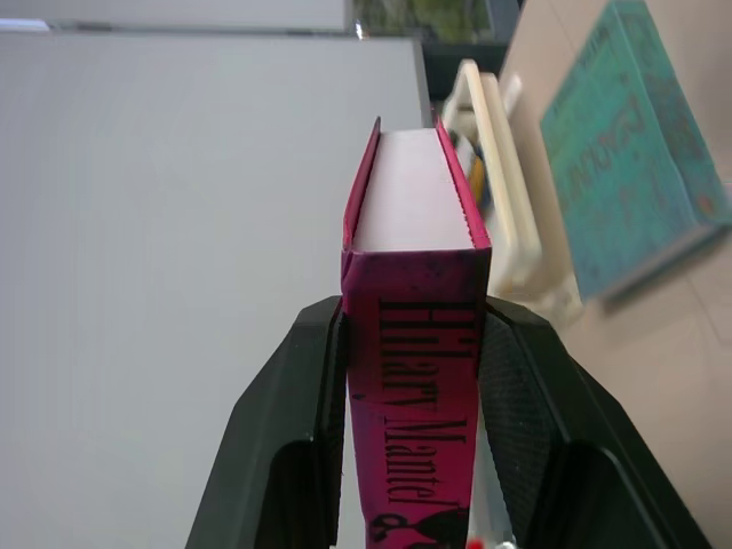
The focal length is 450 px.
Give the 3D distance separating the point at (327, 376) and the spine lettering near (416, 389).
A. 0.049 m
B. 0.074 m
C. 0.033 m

C.

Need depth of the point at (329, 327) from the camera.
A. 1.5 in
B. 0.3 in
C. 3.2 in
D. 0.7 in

C.

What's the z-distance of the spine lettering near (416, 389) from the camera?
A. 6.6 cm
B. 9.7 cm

B.

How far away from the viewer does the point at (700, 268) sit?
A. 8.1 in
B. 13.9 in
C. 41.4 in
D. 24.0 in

B.

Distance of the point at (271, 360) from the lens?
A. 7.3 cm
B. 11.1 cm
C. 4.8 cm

A.

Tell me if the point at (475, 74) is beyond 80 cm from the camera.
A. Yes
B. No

B.

